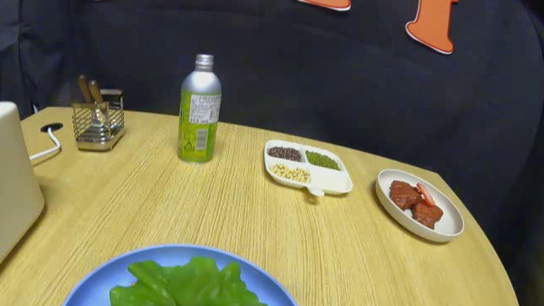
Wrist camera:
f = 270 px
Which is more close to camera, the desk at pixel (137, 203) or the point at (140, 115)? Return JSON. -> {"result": "desk at pixel (137, 203)"}
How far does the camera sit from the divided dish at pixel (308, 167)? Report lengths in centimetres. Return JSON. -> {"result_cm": 49.5}
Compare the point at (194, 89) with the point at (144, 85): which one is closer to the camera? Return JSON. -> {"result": "point at (194, 89)"}
